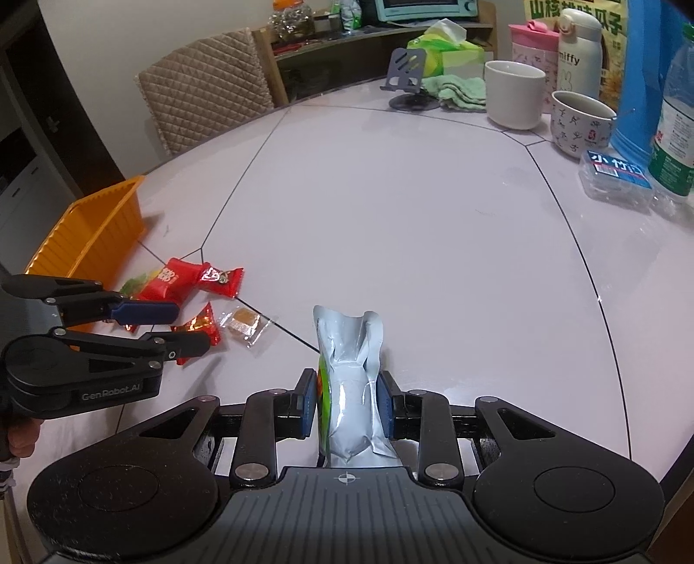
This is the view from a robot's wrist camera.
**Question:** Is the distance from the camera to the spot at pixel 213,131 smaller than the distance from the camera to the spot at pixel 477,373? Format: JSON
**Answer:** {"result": false}

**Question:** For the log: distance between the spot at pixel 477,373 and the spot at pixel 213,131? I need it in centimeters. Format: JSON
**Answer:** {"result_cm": 117.0}

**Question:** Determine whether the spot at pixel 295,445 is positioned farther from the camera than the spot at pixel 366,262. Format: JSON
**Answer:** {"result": false}

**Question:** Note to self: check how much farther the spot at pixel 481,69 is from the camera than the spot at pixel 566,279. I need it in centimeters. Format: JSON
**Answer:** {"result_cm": 24.0}

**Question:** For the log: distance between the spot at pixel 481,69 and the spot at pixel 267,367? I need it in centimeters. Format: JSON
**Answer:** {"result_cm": 61.2}

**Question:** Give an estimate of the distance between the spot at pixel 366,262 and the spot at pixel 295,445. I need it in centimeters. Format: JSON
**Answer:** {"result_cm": 15.0}

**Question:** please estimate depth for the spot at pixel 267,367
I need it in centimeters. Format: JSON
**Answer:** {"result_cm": 22.1}

